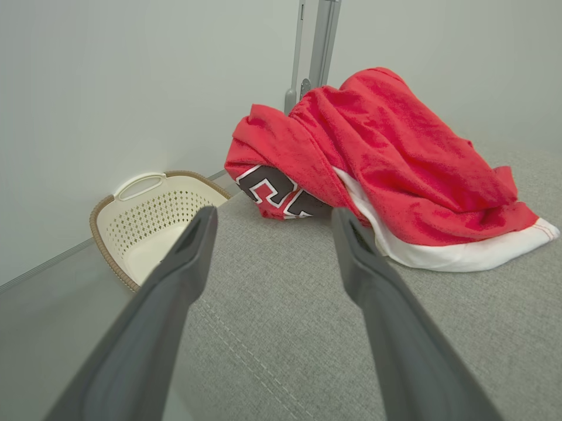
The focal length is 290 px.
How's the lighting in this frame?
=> Even and fairly soft
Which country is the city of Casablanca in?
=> Casablanca is in Morocco.
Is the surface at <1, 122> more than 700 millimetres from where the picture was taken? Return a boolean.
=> False
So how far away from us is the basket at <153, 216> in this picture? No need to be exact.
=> 653 millimetres.
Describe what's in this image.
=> Two dark gripper fingers point at a gray fabric-like surface with a crumpled red and white garment on it, and a cream basket sits off to the left.
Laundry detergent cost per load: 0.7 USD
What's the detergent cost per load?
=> It's 0.7 USD per load.
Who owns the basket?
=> Can't tell the owner from a photo.
